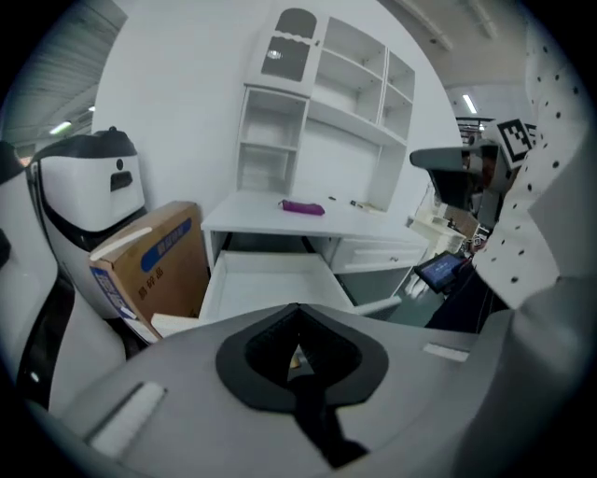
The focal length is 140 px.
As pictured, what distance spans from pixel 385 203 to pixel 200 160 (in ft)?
4.05

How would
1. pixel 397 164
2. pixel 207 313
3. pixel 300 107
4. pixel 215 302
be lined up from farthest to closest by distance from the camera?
pixel 397 164 → pixel 300 107 → pixel 215 302 → pixel 207 313

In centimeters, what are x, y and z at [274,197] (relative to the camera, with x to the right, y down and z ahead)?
(-11.4, -19.4, 67.6)

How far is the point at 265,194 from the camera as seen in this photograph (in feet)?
2.28

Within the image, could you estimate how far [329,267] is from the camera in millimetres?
481

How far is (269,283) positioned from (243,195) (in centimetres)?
41.0

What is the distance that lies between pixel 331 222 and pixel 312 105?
23.29 inches

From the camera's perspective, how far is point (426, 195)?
123.9 centimetres

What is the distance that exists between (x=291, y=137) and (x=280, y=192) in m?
0.32

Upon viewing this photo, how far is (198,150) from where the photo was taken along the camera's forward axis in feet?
2.09

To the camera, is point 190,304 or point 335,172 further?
point 335,172

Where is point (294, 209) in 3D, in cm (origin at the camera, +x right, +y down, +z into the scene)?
(-1.3, -10.1, 51.7)

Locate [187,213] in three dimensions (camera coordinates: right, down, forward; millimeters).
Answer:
(-563, -120, 606)

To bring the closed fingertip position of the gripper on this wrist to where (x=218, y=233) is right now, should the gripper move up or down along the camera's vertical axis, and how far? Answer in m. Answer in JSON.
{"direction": "up", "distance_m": 0.063}

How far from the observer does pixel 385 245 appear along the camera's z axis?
48.8cm

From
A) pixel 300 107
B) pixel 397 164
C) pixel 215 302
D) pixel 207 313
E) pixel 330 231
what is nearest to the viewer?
pixel 207 313

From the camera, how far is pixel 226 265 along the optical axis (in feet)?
1.38

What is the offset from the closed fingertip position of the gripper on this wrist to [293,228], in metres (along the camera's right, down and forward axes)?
(-0.020, -0.077, 0.274)

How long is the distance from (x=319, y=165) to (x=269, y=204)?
532 mm

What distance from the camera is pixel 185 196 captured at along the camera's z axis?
731 mm

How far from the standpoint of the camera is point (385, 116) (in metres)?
0.77

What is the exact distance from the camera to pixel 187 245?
636mm

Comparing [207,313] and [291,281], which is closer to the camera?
[207,313]

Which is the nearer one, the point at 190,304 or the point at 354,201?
the point at 190,304

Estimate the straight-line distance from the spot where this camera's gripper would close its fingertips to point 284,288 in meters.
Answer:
0.34

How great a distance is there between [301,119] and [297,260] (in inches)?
24.55

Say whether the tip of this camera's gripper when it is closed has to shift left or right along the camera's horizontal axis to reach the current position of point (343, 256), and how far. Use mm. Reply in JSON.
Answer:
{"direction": "right", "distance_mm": 146}
